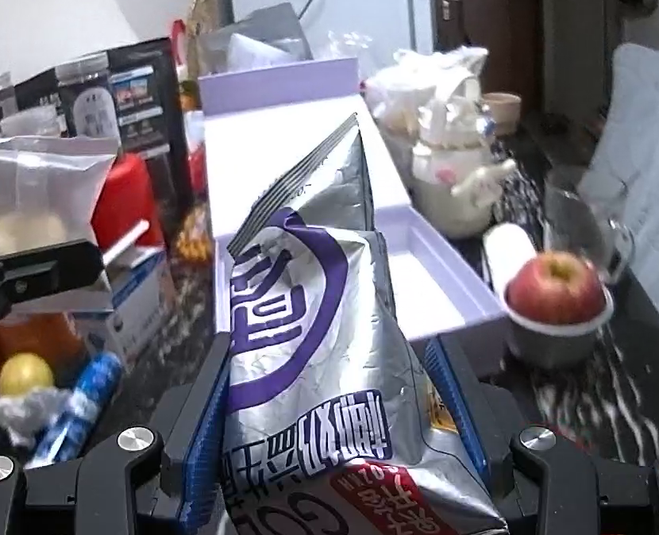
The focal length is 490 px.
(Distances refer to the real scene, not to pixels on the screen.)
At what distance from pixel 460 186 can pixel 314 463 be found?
47.4 centimetres

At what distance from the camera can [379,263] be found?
104mm

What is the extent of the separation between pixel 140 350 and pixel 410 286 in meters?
0.275

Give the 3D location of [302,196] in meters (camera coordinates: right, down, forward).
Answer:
(-0.007, -0.018, 0.122)

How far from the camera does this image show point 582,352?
1.156 feet

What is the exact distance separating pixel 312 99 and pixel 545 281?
43.1cm

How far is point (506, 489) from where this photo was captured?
69mm

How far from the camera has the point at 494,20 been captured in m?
3.369

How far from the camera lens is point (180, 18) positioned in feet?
3.285

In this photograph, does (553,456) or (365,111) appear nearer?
(553,456)

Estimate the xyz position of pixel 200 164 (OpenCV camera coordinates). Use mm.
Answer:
(-175, -136, 634)

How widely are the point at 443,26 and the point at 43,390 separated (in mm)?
3897

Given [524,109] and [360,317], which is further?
[524,109]

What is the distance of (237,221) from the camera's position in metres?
0.523

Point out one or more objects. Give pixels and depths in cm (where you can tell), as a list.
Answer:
- small bowl (556, 346): 34.5 cm
- glass (578, 211)
- white teapot (459, 171): 51.8 cm

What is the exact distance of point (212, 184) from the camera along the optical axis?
0.556 metres

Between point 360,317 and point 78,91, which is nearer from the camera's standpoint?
point 360,317

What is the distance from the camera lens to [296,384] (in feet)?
0.303
